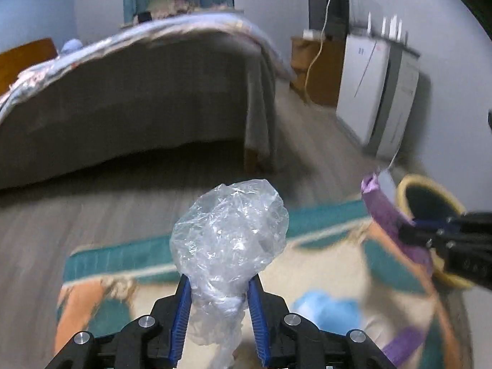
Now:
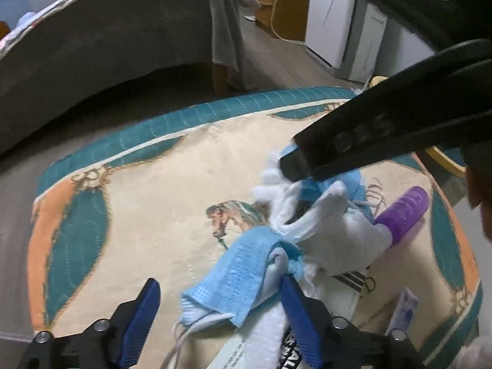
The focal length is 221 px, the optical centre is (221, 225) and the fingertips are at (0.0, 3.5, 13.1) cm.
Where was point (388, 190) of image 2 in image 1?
[388, 323]
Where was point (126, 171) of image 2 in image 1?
[151, 290]
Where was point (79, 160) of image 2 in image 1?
[108, 259]
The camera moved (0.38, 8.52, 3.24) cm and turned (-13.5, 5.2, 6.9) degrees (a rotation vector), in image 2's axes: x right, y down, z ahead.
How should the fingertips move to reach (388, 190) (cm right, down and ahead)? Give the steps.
In image 1: (388, 323)
Lens distortion: too large to triangulate
Depth by eye ~ 19.1 cm
Right of the camera ~ 18.5 cm
Down from the camera ~ -3.9 cm
From the fingertips = (right, down, depth) - fingertips = (18.5, -3.9, 19.1) - (0.0, 3.5, 13.1) = (18.5, -7.4, 6.0) cm
Between the fingers? no
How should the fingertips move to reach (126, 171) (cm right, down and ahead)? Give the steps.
In image 1: (151, 290)
Lens distortion: too large to triangulate
Depth by eye ~ 21.1 cm
Right of the camera ~ -9.9 cm
Down from the camera ~ -5.6 cm
From the fingertips = (right, down, depth) - fingertips = (-9.9, -5.6, 21.1) - (0.0, 3.5, 13.1) = (-9.9, -9.1, 8.0) cm
Between the fingers? no
